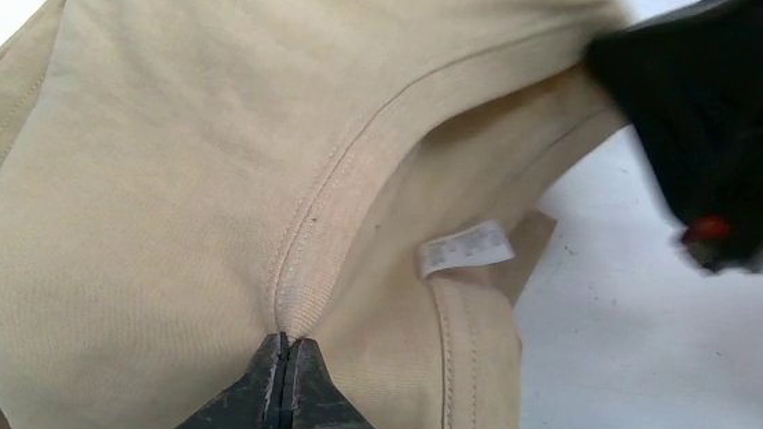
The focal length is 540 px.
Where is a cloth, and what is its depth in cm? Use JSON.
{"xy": [211, 154], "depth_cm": 18.9}
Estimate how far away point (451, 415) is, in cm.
20.6
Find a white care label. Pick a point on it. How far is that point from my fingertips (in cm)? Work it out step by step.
Where the fingertips would meet: at (293, 350), depth ≈ 14.9 cm
White care label: at (483, 244), depth ≈ 21.6 cm
Ahead = object depth - fingertip depth = 21.6 - 14.9 = 6.7 cm
Right of the fingertips ≈ 7.4 cm
Down from the fingertips ≈ -3.5 cm
Distance = √(ahead² + right² + down²) = √(6.7² + 7.4² + (-3.5)²) = 10.6 cm
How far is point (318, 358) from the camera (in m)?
0.13
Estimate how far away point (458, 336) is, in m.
0.21
